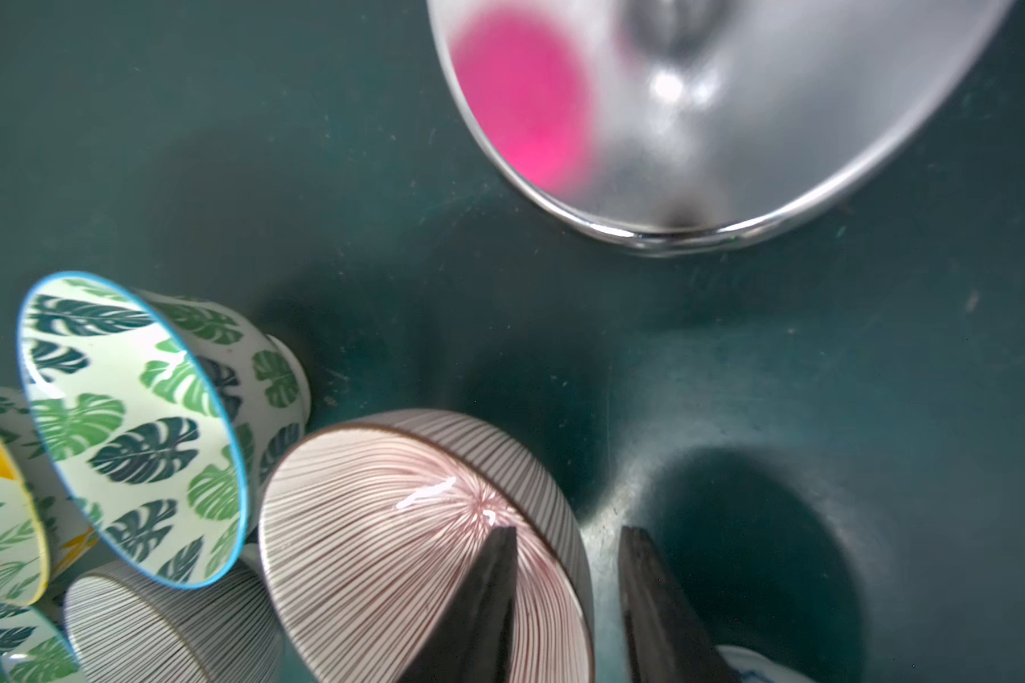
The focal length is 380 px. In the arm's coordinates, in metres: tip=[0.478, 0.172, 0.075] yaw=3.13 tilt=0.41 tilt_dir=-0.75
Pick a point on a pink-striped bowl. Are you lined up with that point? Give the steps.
Pink-striped bowl: pixel (389, 494)
Going straight down, the gripper lands at: (557, 549)
Offset right in the picture ≈ -0.072 m
Offset up in the picture ≈ -0.013 m (as if seen from straight overhead; perspective puts the point's pixel above the landing spot)
Picture right, in the arm's axes = (cos(yaw), sin(yaw)) = (cos(3.13), sin(3.13)) = (-1.000, 0.012)
Picture up, in the arm's axes = (-sin(yaw), cos(yaw)) = (-0.012, -1.000)
Move = offset right * picture right + offset up * picture up = -0.072 * (-1.000, 0.012) + (-0.013) * (-0.012, -1.000) = (0.072, 0.012) m
Goal = tip + move = (0.478, 0.172) + (0.072, 0.012) = (0.550, 0.184) m
Distance to move = sqrt(0.072^2 + 0.012^2) = 0.073 m
Lined up (within 0.02 m)? 0.073 >= 0.02, so no
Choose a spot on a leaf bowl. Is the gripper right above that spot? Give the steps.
Leaf bowl: pixel (168, 396)
Going straight down, the gripper lands at: (557, 549)
Offset right in the picture ≈ -0.214 m
Offset up in the picture ≈ 0.002 m
Picture right, in the arm's axes = (cos(yaw), sin(yaw)) = (cos(3.13), sin(3.13)) = (-1.000, 0.012)
Picture up, in the arm's axes = (-sin(yaw), cos(yaw)) = (-0.012, -1.000)
Move = offset right * picture right + offset up * picture up = -0.214 * (-1.000, 0.012) + 0.002 * (-0.012, -1.000) = (0.214, -0.005) m
Goal = tip + move = (0.478, 0.172) + (0.214, -0.005) = (0.692, 0.167) m
Distance to move = sqrt(0.214^2 + (-0.005)^2) = 0.214 m
Lined up (within 0.02 m)? 0.214 >= 0.02, so no
